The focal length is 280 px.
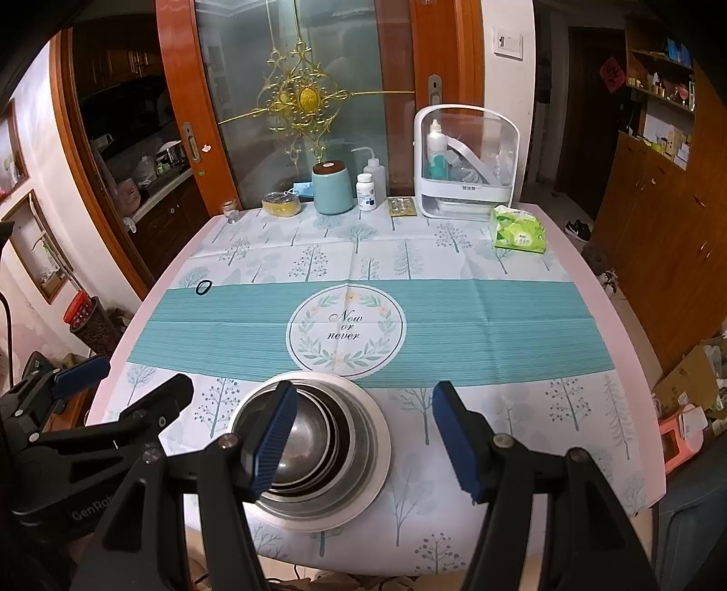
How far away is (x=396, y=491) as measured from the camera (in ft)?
0.931

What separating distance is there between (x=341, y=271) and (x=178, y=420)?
1.379 ft

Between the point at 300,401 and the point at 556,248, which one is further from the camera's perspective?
the point at 556,248

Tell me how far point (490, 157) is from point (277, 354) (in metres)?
0.705

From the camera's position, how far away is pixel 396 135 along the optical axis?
693 millimetres

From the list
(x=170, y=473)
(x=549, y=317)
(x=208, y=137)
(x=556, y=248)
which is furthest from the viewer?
(x=208, y=137)

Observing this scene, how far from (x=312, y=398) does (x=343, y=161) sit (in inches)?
27.74

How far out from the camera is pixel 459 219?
2.187 ft

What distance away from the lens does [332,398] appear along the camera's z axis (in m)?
0.305

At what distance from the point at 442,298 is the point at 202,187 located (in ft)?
2.940

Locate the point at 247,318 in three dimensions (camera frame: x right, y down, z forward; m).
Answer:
(-0.222, 0.011, 0.494)

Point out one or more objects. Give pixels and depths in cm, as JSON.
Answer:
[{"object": "bowls", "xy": [318, 445], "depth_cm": 25.5}, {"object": "plate", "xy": [380, 436], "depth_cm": 31.9}]

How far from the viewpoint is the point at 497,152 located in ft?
1.996

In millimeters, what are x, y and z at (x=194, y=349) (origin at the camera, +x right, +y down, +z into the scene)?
(-321, 69, 452)

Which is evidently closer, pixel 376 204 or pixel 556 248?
pixel 556 248

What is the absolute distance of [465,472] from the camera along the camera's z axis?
0.074 m

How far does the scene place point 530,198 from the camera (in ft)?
7.578

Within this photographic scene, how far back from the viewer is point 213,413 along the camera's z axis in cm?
36.6
